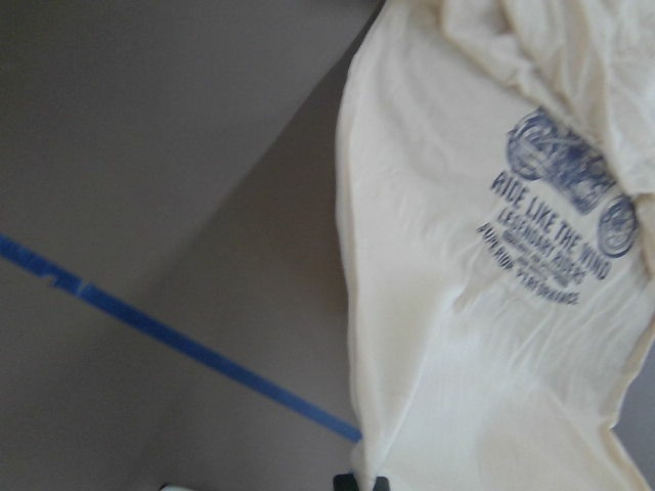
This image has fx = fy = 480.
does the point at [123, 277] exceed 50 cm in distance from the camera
nope
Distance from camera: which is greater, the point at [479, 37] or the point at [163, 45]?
the point at [479, 37]
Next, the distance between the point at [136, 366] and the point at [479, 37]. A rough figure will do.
31 cm
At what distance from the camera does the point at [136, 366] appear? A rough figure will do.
29 cm
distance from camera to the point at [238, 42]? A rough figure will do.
28 cm
